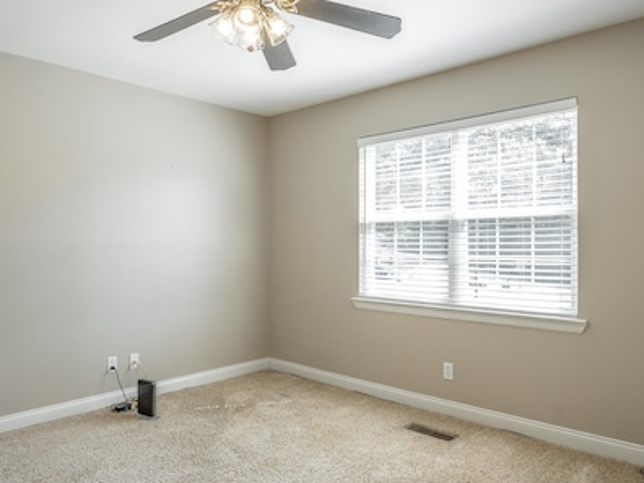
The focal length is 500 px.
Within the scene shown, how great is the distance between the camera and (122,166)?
12.6 ft

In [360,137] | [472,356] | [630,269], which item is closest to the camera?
[630,269]

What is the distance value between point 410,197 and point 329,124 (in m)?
1.06

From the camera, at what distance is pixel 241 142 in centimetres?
472

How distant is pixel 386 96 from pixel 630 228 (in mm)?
1994

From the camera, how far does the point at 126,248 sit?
3866 millimetres

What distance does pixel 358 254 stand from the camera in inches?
165

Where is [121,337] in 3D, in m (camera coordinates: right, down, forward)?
(-1.56, 0.75, 3.81)

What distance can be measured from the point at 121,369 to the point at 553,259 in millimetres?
3192

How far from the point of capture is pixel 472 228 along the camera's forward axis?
138 inches

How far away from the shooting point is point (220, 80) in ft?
12.6

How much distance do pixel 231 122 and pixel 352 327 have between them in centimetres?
217

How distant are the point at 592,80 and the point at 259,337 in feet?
11.2

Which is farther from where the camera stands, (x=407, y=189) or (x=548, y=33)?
(x=407, y=189)

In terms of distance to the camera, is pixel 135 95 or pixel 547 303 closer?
pixel 547 303

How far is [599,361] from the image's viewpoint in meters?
2.96

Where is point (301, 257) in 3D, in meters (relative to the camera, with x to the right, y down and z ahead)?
(-0.19, 0.15, 4.64)

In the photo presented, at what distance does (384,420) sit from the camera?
348cm

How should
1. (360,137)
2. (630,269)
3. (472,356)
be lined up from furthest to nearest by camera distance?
(360,137) > (472,356) > (630,269)

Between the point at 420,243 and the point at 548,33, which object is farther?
the point at 420,243

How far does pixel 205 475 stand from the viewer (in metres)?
2.63

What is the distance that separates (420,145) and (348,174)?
68cm

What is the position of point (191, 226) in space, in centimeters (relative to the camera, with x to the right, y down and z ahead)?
(-114, -12, 431)
